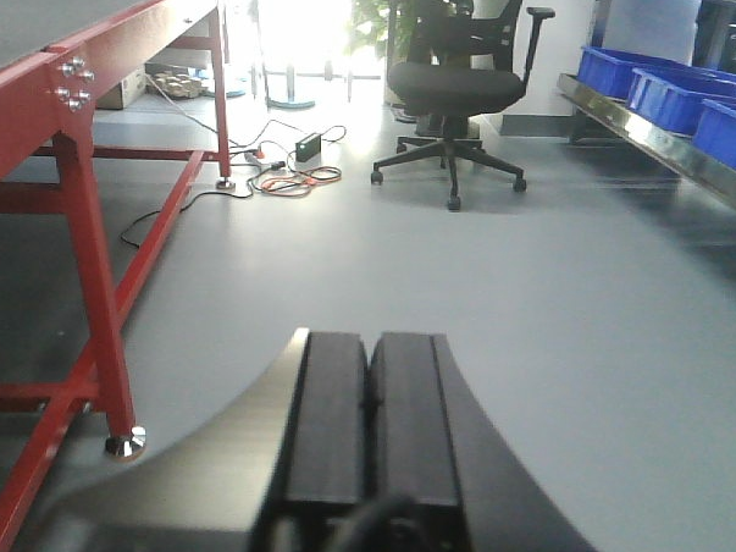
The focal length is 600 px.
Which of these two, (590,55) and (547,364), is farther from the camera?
(590,55)

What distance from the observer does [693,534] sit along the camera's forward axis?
1.133m

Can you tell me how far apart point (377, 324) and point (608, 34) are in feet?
6.878

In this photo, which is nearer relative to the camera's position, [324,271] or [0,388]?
[0,388]

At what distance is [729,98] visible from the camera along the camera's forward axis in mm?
2023

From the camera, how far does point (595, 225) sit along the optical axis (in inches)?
87.81

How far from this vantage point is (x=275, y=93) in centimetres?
349.4

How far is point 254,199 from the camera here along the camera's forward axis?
2.289 metres

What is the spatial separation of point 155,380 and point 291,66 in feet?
7.868

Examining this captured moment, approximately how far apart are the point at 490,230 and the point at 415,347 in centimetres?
209.5

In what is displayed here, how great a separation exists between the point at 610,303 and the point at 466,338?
48.6 cm

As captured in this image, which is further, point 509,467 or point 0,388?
point 0,388

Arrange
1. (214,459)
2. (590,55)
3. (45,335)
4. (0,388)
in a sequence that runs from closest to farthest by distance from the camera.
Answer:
(214,459) < (0,388) < (45,335) < (590,55)

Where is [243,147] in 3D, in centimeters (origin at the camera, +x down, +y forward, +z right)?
(-58.7, 273.4, -56.6)

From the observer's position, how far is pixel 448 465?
86mm

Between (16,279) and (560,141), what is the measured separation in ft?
8.091

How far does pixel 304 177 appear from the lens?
8.111ft

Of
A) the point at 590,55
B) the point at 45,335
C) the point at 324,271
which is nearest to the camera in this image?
the point at 45,335

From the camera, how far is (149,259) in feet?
5.238

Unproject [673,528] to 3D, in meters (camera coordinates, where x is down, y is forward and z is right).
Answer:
(0.454, 1.141, 0.550)

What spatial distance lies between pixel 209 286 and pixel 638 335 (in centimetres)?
119.2

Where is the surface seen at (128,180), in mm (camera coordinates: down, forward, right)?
(-375, 2352, -933)

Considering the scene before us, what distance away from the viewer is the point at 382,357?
4.38 inches
